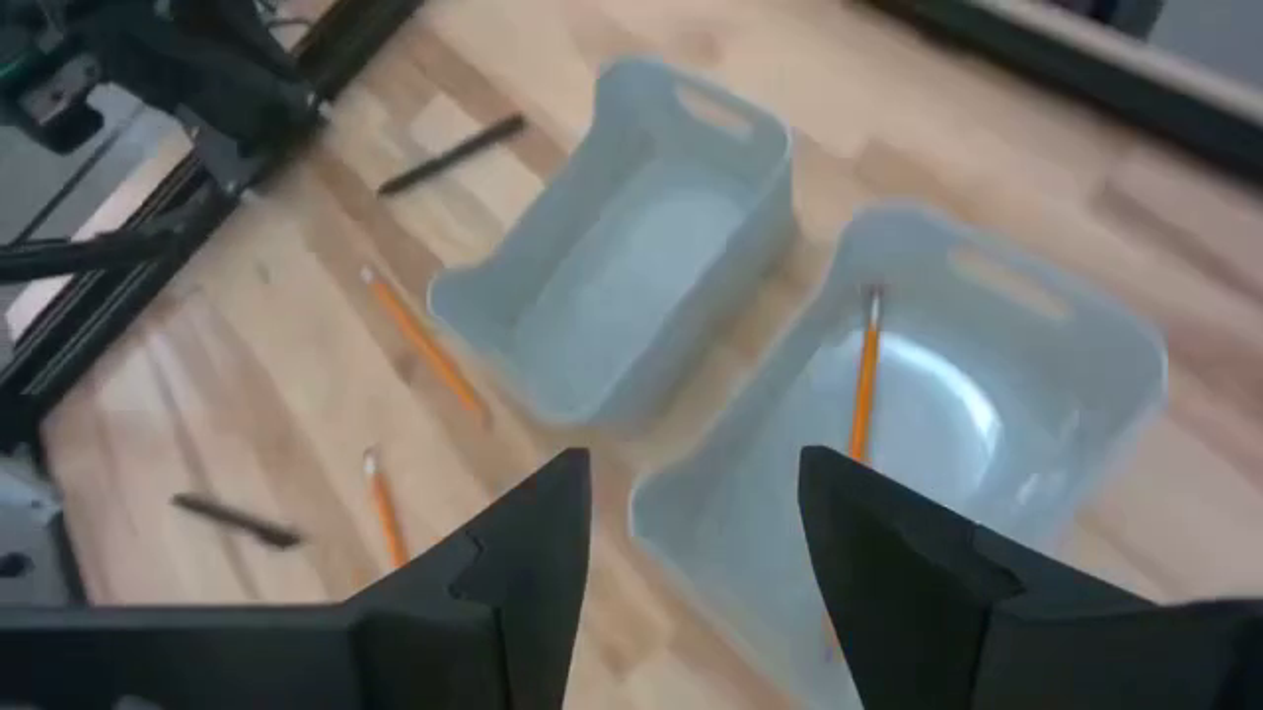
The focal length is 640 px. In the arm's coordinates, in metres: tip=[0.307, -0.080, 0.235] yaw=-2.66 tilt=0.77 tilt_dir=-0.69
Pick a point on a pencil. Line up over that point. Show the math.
Pencil: at (445, 367)
Where the gripper would land: (825, 548)
Gap right in the image ≈ -0.247 m
Gap up in the image ≈ 0.126 m
Image right, in the arm's axes = (cos(yaw), sin(yaw)) = (cos(-2.66), sin(-2.66)) = (-0.886, -0.463)
Image up, in the arm's axes = (-sin(yaw), cos(yaw)) = (0.463, -0.886)
Move = gap right * image right + gap up * image up = -0.247 * (-0.886, -0.463) + 0.126 * (0.463, -0.886) = (0.277, 0.003) m
Goal = tip + move = (0.307, -0.080) + (0.277, 0.003) = (0.584, -0.077) m
Distance to move = sqrt(0.277^2 + 0.003^2) = 0.277 m
Lined up already (within 0.02 m)? 0.277 >= 0.02, so no
